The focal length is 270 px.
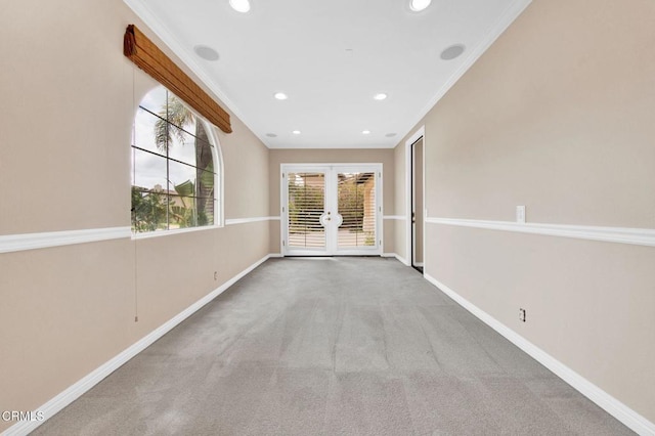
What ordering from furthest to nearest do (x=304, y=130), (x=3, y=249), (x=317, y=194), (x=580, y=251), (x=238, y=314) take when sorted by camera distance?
(x=317, y=194) → (x=304, y=130) → (x=238, y=314) → (x=580, y=251) → (x=3, y=249)

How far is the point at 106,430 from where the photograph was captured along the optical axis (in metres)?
1.23

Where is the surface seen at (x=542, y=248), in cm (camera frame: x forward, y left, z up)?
(176, -139, -19)

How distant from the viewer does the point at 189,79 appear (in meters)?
2.52

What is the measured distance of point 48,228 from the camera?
51.9 inches

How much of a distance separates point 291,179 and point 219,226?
9.65 ft

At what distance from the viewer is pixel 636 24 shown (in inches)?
47.8

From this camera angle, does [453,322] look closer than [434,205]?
Yes

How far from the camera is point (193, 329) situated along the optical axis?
7.50ft

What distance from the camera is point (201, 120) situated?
10.0ft

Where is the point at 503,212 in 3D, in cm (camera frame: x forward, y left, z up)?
(215, -138, 4)

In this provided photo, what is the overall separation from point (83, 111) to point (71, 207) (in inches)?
21.3

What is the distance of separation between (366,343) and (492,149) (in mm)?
1868

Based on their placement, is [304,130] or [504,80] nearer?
[504,80]

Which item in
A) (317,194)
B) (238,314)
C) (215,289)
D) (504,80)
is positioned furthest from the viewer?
(317,194)

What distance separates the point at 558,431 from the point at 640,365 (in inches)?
18.2

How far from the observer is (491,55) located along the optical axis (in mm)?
2273

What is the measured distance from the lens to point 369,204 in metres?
6.12

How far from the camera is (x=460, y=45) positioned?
7.79 feet

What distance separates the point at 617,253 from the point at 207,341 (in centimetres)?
254

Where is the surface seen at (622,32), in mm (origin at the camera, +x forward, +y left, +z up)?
(1265, -1367, 860)

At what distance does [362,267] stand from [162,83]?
12.6ft

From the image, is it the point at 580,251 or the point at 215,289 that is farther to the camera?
the point at 215,289
